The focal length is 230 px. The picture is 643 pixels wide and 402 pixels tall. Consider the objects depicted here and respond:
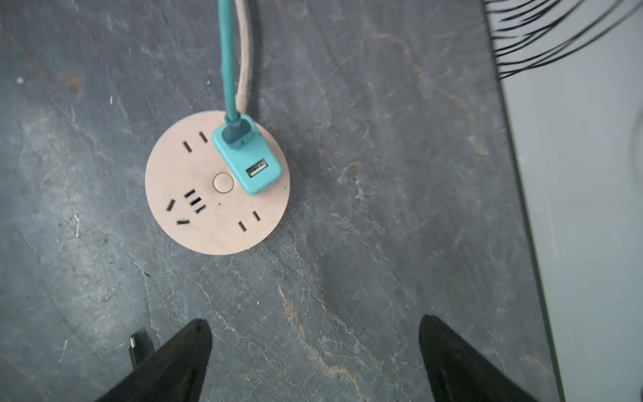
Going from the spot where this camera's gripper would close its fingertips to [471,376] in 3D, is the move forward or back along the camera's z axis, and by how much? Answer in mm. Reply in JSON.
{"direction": "back", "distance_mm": 30}

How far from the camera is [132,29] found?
6.97 inches

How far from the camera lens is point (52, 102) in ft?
0.534

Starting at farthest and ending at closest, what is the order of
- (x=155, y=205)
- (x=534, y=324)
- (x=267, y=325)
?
(x=534, y=324)
(x=267, y=325)
(x=155, y=205)

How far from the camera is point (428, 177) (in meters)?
0.256

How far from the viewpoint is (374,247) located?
0.235 m

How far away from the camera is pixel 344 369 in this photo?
8.83 inches

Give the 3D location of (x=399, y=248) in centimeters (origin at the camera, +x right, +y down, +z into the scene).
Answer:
(9.2, 5.0, 24.4)

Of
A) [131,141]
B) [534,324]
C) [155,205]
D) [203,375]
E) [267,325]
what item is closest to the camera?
[203,375]

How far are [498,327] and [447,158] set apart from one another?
0.694ft

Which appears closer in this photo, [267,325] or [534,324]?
[267,325]

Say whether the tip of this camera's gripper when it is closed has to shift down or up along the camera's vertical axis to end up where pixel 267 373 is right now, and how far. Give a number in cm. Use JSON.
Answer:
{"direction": "down", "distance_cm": 9.7}

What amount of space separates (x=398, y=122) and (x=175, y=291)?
26.1 centimetres

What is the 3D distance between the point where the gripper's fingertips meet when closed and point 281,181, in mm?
109

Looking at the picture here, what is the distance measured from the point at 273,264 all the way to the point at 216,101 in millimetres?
144

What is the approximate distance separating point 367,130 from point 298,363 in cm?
22.4

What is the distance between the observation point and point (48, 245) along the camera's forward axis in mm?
161

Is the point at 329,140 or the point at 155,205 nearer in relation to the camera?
the point at 155,205

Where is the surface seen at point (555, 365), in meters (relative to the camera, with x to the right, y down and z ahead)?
(0.340, 0.219, 0.317)

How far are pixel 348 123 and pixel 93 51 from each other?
0.695 ft

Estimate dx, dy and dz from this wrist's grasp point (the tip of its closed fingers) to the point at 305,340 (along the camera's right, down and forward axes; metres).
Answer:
(-0.007, 0.075, 0.119)

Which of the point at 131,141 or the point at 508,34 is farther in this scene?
the point at 508,34

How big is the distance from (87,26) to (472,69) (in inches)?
15.03

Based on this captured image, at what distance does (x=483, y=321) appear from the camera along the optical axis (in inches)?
10.91

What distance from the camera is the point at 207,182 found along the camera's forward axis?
165mm

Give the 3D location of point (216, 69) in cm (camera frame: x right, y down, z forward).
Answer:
(-8.5, -10.5, 19.4)

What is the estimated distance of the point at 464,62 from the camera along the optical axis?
273 mm
